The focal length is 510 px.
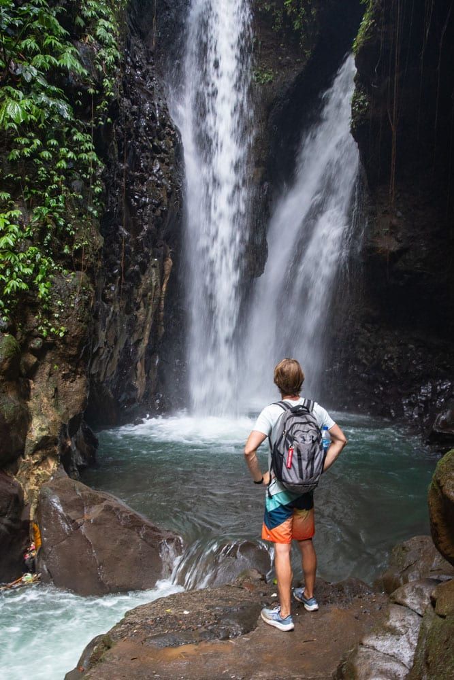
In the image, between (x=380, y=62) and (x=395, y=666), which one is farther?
(x=380, y=62)

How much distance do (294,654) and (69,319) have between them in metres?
4.82

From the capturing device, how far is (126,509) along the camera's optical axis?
222 inches

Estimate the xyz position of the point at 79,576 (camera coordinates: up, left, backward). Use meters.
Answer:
(-2.34, 1.46, -5.07)

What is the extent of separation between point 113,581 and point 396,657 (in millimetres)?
3411

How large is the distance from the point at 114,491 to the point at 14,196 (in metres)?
4.24

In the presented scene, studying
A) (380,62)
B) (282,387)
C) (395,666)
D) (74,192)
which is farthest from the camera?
(380,62)

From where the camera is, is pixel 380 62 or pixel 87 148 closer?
pixel 87 148

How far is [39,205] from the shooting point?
6.79 meters

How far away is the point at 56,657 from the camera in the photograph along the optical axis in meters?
4.06

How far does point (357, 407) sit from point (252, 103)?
9.44 metres

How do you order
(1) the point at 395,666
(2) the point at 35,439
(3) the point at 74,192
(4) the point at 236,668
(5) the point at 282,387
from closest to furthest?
(1) the point at 395,666 → (4) the point at 236,668 → (5) the point at 282,387 → (2) the point at 35,439 → (3) the point at 74,192

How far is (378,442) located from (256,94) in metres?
10.8

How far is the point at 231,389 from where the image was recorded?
47.3 ft

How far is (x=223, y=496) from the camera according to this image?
7.20m

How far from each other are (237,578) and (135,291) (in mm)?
7428

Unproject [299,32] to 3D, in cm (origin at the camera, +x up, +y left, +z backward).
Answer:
(939, -220, -1565)

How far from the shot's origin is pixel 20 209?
654 cm

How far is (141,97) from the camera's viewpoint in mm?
11469

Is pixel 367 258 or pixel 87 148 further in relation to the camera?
pixel 367 258

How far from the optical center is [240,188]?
14828 mm

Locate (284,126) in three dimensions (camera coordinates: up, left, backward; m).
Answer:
(6.96, -1.87, -16.75)

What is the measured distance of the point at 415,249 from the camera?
13031 millimetres
